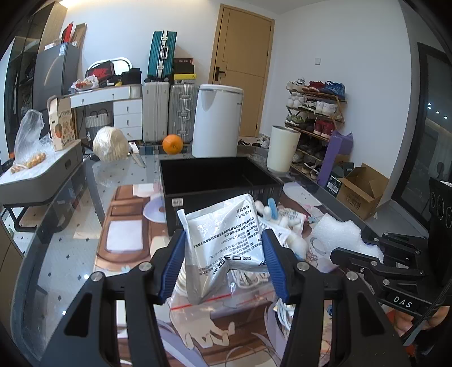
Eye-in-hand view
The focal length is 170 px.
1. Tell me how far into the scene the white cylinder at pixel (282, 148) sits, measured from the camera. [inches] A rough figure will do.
17
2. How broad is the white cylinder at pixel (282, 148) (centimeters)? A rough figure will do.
8
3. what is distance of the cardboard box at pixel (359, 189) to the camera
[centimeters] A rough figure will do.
101
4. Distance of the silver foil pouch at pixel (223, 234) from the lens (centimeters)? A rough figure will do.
13
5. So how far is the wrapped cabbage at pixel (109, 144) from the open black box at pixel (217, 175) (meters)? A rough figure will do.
0.32
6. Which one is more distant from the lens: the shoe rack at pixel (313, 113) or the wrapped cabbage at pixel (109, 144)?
shoe rack
